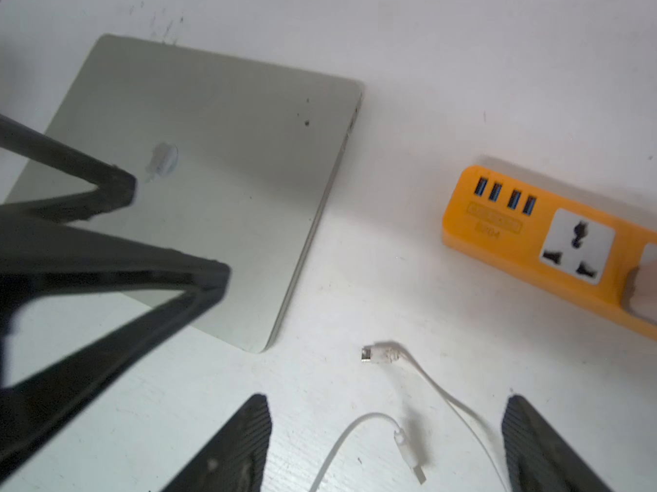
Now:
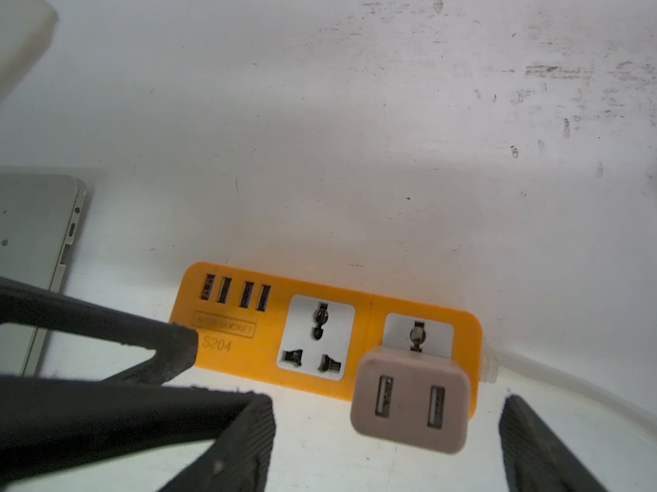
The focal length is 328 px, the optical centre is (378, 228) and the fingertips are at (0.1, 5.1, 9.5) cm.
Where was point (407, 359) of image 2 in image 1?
out of view
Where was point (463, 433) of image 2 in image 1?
out of view
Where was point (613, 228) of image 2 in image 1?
out of view
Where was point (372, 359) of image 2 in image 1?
out of view
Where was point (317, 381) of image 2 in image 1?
[574, 279]
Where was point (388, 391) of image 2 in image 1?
out of view
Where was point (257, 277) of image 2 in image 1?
[526, 187]
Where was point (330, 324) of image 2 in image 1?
[589, 239]
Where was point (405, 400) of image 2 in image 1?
out of view
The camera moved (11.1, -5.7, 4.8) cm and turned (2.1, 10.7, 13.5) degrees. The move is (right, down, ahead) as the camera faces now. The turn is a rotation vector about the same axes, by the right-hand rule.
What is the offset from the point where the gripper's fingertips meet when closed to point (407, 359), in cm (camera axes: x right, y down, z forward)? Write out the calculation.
Match in image 1: out of view, so can't triangulate
Depth ≈ 12.0 cm
Right of the camera ≈ 1.0 cm
Down from the camera ≈ 4.5 cm
From the fingertips = (right, down, depth) - fingertips = (1.0, 4.5, 12.0) - (0.1, 5.1, 9.5) = (0.9, -0.6, 2.5) cm
Between the fingers? no
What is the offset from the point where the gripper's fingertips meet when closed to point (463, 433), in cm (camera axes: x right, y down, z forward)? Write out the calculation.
Match in image 1: out of view, so can't triangulate
Depth ≈ 11.1 cm
Right of the camera ≈ 2.9 cm
Down from the camera ≈ 6.5 cm
From the fingertips = (right, down, depth) - fingertips = (2.9, 6.5, 11.1) - (0.1, 5.1, 9.5) = (2.8, 1.4, 1.6) cm
Between the fingers? no
